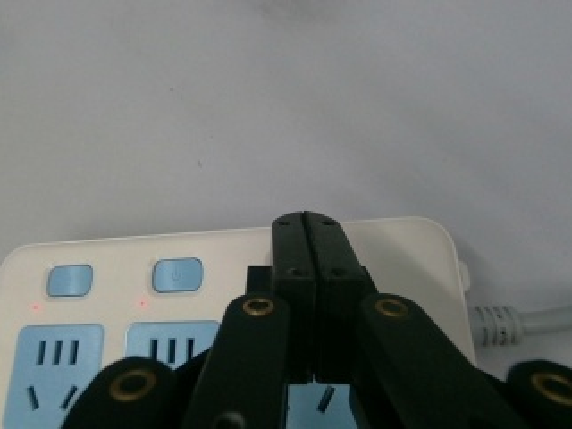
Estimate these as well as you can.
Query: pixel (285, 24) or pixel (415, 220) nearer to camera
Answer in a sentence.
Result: Comparing pixel (285, 24) with pixel (415, 220), the nearer to the camera is pixel (415, 220).
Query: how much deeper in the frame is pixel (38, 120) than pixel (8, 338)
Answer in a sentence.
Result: The depth of pixel (38, 120) exceeds that of pixel (8, 338) by 69mm.
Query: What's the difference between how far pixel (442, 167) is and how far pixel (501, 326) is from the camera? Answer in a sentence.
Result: Seen from the camera, pixel (442, 167) lies further off than pixel (501, 326) by about 33mm.
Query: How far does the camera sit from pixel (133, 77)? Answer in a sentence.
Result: In camera coordinates, pixel (133, 77) has a depth of 202mm.
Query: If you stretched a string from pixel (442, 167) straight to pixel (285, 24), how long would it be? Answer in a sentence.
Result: Pixel (442, 167) and pixel (285, 24) are 107mm apart.
